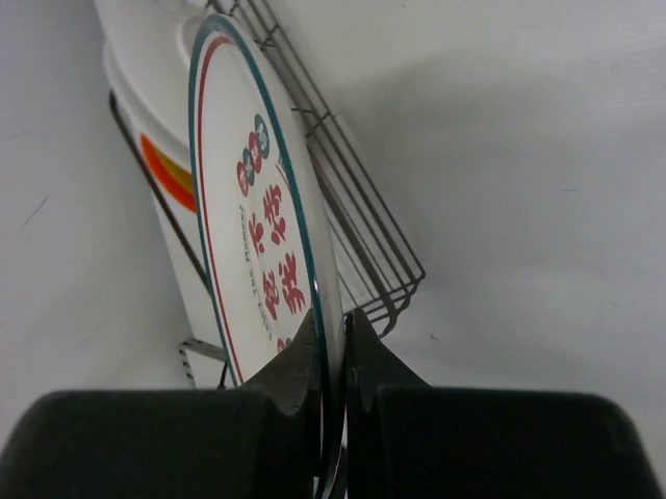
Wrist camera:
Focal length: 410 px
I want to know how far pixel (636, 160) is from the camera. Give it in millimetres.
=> ~279 mm
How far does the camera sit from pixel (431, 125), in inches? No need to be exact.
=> ~14 in
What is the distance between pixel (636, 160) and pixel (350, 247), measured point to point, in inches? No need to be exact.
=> ~11 in
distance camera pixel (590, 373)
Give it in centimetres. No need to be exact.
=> ~34 cm
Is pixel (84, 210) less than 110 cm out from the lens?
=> Yes
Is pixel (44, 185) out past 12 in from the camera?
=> Yes
